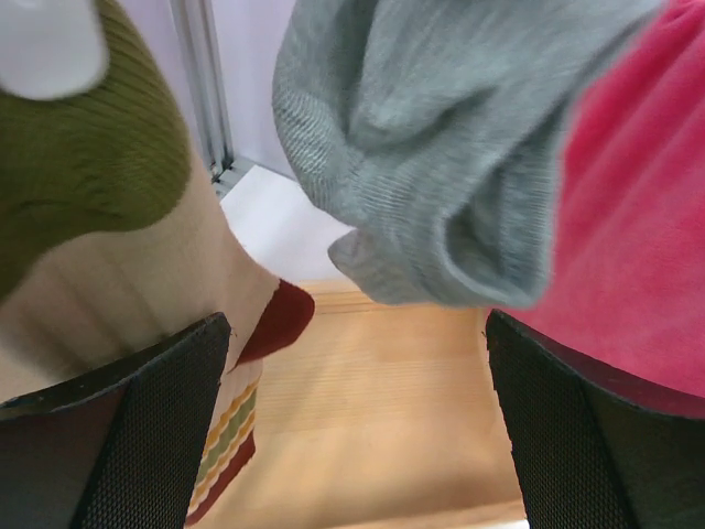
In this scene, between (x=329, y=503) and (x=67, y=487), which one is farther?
(x=329, y=503)

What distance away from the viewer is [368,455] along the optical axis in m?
0.398

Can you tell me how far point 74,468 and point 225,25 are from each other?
511 mm

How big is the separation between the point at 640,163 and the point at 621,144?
1.9 centimetres

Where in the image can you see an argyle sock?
[122, 220]

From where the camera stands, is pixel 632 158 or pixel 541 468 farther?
pixel 632 158

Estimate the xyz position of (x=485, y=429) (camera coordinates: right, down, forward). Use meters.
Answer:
(0.125, 0.161, 0.425)

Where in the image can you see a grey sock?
[441, 165]

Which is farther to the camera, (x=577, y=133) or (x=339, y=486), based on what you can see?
(x=339, y=486)

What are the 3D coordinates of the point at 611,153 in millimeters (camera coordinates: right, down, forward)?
(166, -73, 280)

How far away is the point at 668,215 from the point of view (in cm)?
23.6

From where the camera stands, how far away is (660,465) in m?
0.062

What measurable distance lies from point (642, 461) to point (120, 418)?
0.092m

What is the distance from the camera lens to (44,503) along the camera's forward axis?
66mm

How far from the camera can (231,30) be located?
0.474 metres

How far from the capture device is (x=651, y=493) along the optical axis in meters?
0.065

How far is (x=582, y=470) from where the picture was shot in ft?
0.276

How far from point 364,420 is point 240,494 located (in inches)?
4.96

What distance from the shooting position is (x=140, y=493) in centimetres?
9.0
